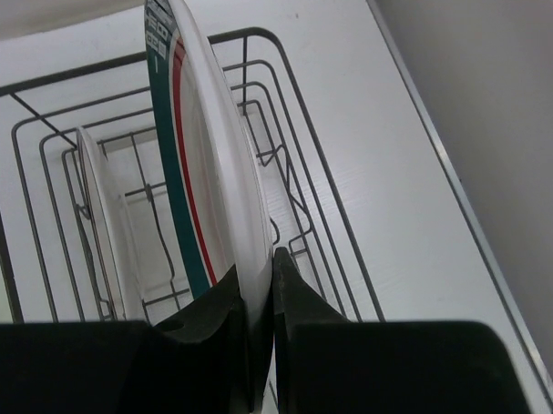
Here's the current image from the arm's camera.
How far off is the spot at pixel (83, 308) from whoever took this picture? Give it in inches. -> about 14.0 inches
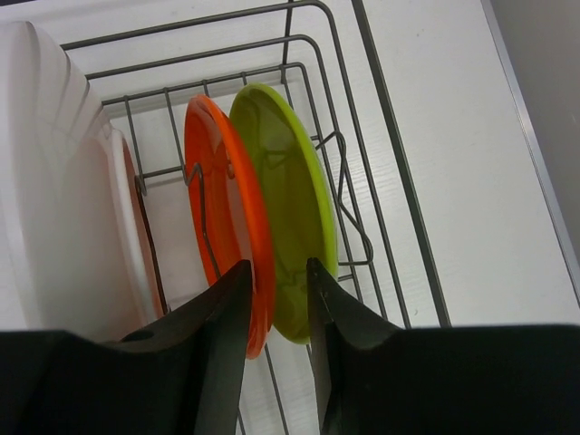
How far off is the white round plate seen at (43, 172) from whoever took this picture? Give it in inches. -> about 3.8 inches
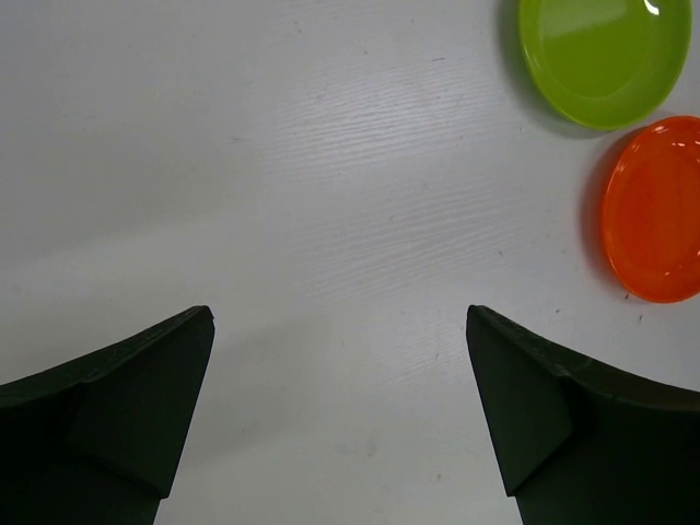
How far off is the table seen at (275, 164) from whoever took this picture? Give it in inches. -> about 10.8 inches
